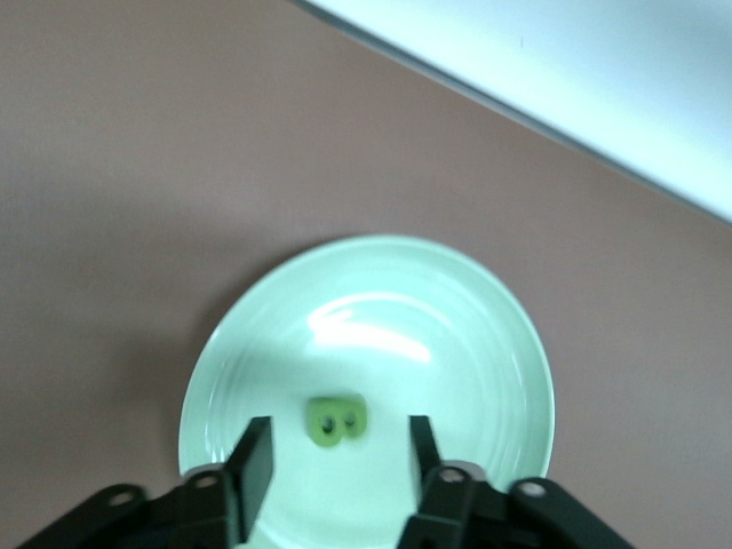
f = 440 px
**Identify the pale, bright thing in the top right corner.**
It is a smooth, pale bluish-white surface with a straight edge, but what it belongs to isn't clear.

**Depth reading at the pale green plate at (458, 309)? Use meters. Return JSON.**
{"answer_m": 0.240}

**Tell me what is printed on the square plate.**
The plate is round, with no visible print.

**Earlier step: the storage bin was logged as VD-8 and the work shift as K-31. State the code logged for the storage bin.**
VD-8

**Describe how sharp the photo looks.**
The photo looks soft and somewhat blurry.

